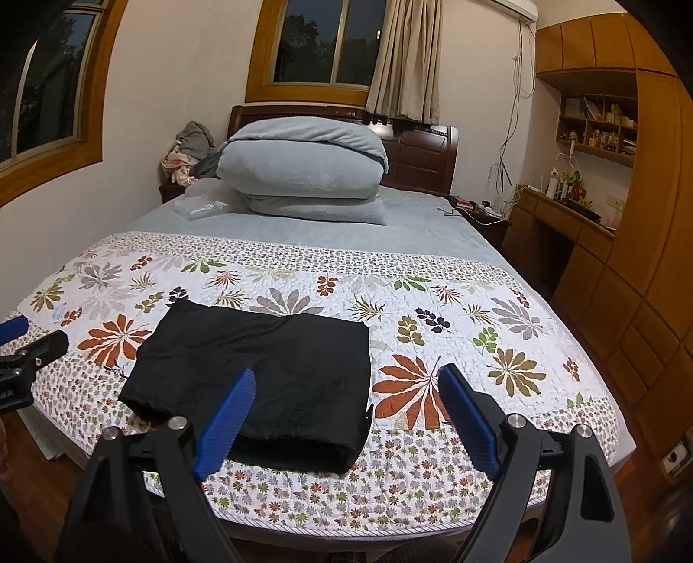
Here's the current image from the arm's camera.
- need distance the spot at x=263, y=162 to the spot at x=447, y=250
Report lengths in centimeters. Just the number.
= 80
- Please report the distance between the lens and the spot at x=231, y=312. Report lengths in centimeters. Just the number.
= 40
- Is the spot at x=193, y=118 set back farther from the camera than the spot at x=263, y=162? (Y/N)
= Y.
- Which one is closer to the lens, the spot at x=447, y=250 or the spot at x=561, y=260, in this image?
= spot at x=447, y=250
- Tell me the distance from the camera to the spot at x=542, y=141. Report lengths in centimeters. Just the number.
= 167
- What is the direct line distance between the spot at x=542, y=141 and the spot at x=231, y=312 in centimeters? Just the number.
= 281
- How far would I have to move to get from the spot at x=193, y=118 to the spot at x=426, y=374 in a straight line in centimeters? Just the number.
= 249
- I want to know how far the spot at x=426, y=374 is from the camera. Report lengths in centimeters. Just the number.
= 44
